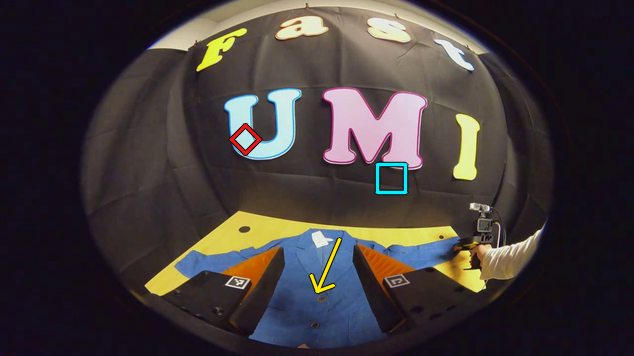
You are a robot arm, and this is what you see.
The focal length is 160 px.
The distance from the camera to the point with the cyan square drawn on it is 21 inches.
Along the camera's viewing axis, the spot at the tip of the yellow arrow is 14 inches out.
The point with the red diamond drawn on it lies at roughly 23 inches from the camera.
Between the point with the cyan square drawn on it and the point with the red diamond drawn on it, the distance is 24 inches.
